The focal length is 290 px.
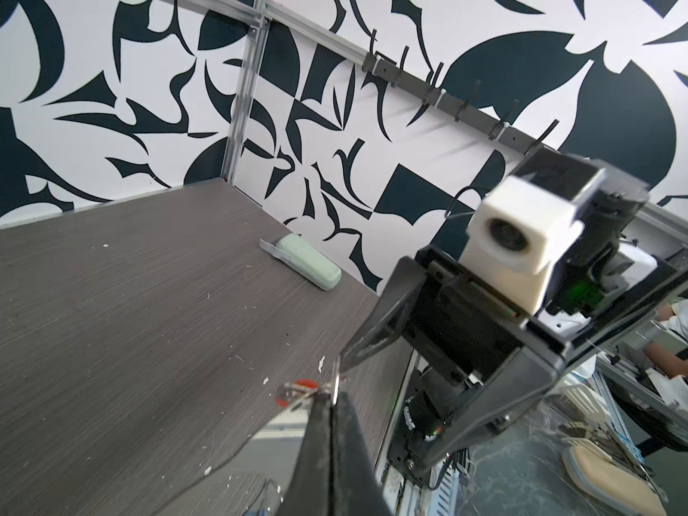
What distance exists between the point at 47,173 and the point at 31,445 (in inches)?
17.49

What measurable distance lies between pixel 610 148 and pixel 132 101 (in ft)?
3.08

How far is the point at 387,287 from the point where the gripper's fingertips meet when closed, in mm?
95

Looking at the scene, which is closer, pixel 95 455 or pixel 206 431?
pixel 95 455

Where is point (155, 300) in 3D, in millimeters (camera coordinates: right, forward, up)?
(-331, 492, -69)

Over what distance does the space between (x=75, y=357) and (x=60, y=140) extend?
38.0 centimetres

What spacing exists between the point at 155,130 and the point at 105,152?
0.12 meters

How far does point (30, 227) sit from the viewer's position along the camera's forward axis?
487mm

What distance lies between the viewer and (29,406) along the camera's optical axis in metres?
0.33

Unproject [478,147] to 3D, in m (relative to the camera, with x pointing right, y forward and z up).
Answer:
(0.288, 0.626, 0.222)

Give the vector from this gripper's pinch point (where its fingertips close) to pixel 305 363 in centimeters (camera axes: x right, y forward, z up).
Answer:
(-6.5, 44.1, -13.3)

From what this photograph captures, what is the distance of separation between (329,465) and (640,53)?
29.32 inches

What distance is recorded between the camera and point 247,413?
16.95 inches

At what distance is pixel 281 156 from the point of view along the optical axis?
0.83 m

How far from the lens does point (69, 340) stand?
0.39 meters

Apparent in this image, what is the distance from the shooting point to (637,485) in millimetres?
603

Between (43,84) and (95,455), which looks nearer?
(95,455)

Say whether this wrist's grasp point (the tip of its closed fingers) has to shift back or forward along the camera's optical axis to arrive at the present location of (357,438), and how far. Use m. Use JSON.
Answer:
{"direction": "back", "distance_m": 0.022}

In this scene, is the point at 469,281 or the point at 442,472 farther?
the point at 442,472

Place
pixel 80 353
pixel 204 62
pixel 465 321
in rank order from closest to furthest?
pixel 465 321, pixel 80 353, pixel 204 62

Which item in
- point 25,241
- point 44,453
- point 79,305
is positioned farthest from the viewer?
point 25,241

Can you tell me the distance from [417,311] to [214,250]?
1.816ft

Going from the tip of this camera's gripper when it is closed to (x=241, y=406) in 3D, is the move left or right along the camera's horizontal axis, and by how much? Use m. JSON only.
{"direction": "left", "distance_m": 0.150}

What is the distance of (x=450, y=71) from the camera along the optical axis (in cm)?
59.5

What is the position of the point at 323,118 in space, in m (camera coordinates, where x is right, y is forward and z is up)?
(-0.054, 0.744, 0.343)

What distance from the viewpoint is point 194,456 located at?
36.7cm

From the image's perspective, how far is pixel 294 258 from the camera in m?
0.69
